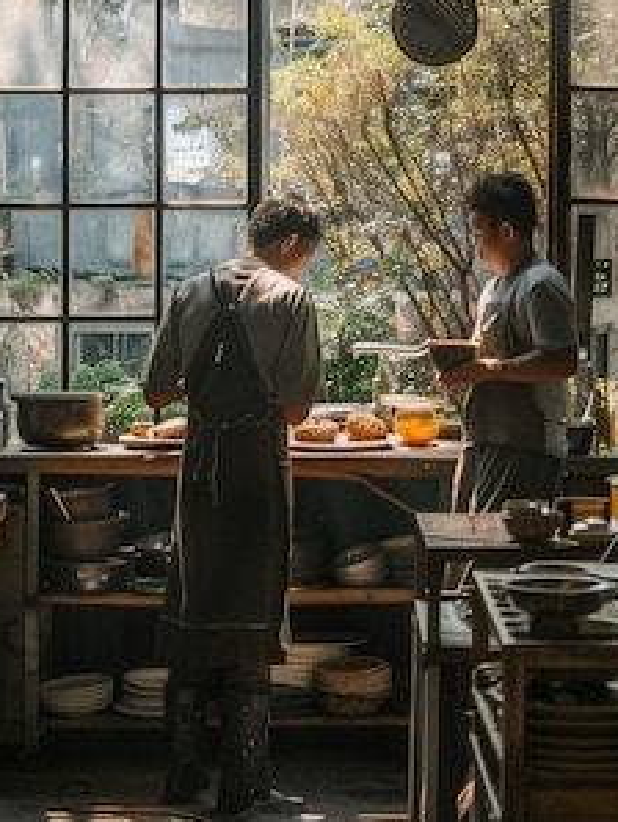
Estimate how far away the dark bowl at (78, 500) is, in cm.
766.0
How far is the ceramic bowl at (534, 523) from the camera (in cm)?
533.6
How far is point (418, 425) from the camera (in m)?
7.660
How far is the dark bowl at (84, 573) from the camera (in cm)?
756.2
